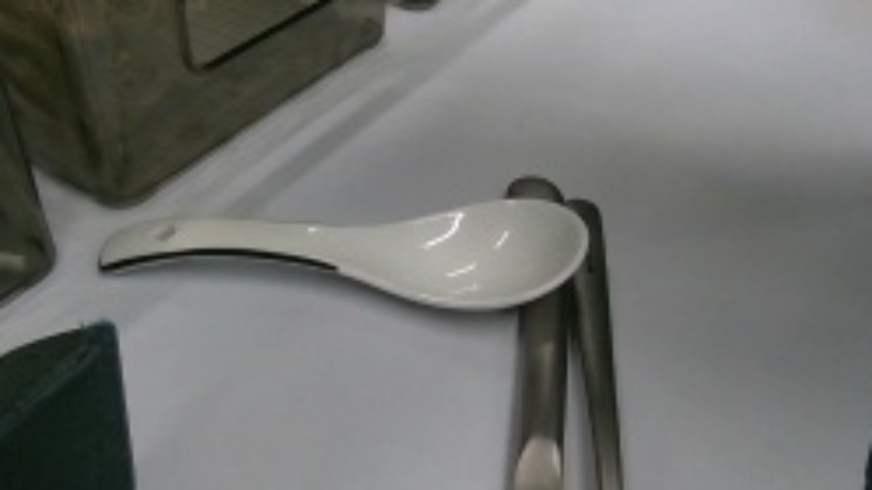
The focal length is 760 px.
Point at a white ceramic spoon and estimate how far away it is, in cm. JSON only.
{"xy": [390, 253], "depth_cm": 22.1}
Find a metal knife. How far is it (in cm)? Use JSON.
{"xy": [523, 477], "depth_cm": 17.6}
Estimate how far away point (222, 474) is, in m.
0.172
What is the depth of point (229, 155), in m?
0.255
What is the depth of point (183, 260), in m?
0.218
